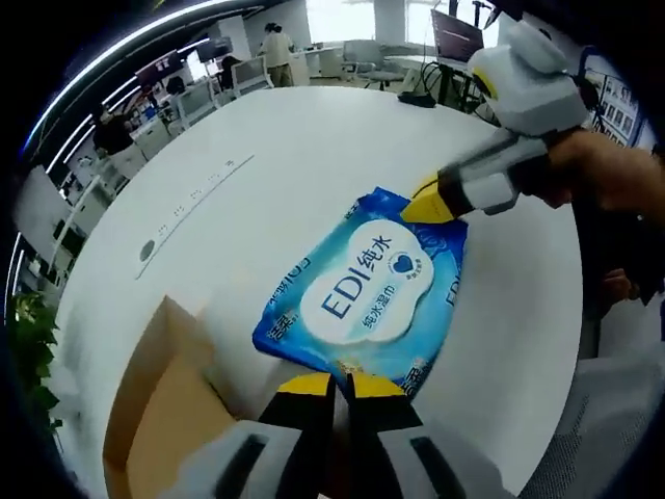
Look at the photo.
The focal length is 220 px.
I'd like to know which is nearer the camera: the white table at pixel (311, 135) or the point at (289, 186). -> Of the two, the white table at pixel (311, 135) and the point at (289, 186), the one nearest the camera is the point at (289, 186).
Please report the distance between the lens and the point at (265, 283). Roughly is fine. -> Seen from the camera, the point at (265, 283) lies at a depth of 0.21 meters.
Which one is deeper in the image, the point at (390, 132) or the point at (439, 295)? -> Comparing the point at (390, 132) and the point at (439, 295), the more distant object is the point at (390, 132).
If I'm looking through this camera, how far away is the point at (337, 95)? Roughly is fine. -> The point at (337, 95) has a depth from the camera of 0.47 meters.
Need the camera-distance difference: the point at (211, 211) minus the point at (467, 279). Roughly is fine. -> The front-to-back separation from the point at (467, 279) back to the point at (211, 211) is 0.08 meters.
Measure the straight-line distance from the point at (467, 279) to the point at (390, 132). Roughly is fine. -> distance from the point at (467, 279) to the point at (390, 132) is roughly 0.29 meters
